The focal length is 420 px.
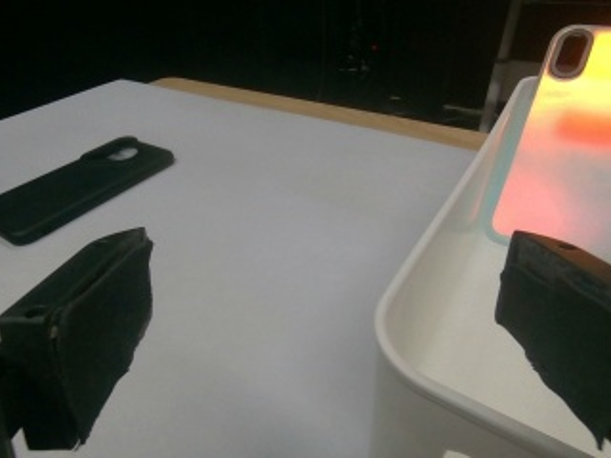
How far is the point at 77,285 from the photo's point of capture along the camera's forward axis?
0.067 m

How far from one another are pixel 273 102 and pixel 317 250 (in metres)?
0.365

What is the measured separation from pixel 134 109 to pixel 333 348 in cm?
43.9

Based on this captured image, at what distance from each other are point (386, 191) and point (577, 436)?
0.698ft

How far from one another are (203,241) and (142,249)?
21.8 cm

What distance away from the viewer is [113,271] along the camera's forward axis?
0.075 m

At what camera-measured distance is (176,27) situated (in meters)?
1.444

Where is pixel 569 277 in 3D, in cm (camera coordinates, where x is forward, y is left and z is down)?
(7.8, -4.8, 0.9)

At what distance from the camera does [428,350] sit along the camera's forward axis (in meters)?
0.218

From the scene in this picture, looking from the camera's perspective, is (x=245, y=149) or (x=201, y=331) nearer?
(x=201, y=331)

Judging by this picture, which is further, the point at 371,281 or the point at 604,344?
the point at 371,281

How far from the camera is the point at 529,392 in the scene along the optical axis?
202mm

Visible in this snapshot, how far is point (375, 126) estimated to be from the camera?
1.681ft

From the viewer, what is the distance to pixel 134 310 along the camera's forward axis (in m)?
0.082

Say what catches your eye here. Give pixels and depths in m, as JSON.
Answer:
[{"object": "translucent case", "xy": [594, 144], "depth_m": 0.280}]

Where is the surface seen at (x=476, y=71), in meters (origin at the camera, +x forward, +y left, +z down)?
(1.624, -0.654, -0.605)

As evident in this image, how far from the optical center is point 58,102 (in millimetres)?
559

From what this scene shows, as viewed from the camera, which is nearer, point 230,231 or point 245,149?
point 230,231
